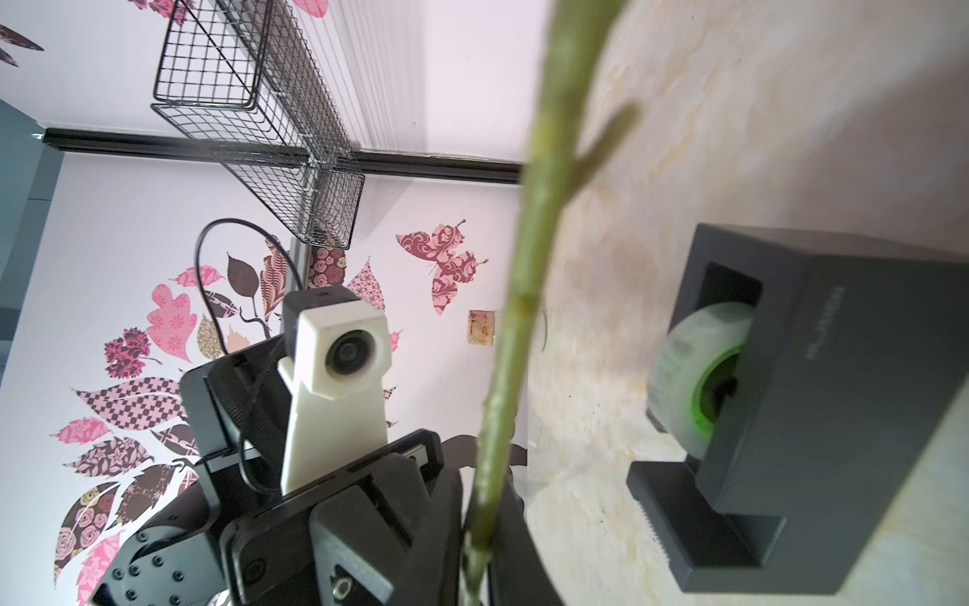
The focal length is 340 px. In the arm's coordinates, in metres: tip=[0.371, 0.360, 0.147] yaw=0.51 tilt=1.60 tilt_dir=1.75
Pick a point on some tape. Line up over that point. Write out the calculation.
Tape: at (691, 380)
Where the gripper would land: (949, 531)
Error right in the image ≈ 0.029 m (measured in the arm's xy plane; from this camera angle, the point appears left of the landing spot)
Error up in the image ≈ 0.018 m
Image right, in the arm's axes = (cos(yaw), sin(yaw)) = (cos(0.51), sin(0.51)) = (0.873, 0.488)
Image up, in the arm's axes = (-sin(yaw), cos(yaw)) = (-0.488, 0.873)
Move = error right × image right + error up × image up = 0.029 × (0.873, 0.488) + 0.018 × (-0.488, 0.873) = (0.017, 0.030) m
Goal = tip + move = (0.371, 0.360) + (0.017, 0.030) = (0.388, 0.390) m
Length of the move = √(0.017² + 0.030²) = 0.034 m
Lined up before the move (within 0.02 m)? 0.034 ≥ 0.02, so no
